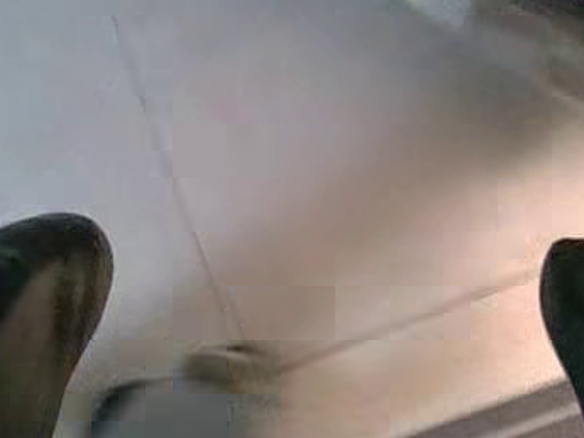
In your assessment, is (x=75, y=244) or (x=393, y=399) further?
(x=393, y=399)

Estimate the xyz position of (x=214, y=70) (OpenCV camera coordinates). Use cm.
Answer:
(-7.7, -14.7, 67.1)

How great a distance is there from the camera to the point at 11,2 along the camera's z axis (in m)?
0.67

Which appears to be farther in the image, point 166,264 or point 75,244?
point 166,264

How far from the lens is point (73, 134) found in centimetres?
67.2

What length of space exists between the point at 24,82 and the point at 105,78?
0.08 m

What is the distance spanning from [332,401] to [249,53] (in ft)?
1.14

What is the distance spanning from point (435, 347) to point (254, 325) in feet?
0.57

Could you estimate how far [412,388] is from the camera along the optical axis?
2.162 feet

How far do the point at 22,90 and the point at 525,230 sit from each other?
1.668 ft

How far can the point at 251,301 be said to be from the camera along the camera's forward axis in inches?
25.99

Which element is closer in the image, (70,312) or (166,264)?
(70,312)

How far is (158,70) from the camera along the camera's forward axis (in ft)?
2.21

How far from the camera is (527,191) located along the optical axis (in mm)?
654

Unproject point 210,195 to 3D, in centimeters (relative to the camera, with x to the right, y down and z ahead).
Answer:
(-7.9, -2.3, 66.7)

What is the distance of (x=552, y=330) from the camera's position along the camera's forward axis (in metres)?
0.10

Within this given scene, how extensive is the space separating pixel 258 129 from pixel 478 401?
33.4 centimetres

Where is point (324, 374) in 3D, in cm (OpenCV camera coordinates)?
(3.1, 14.7, 65.7)

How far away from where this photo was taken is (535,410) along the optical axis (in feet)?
2.14

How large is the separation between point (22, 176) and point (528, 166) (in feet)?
1.61

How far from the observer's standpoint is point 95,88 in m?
0.67
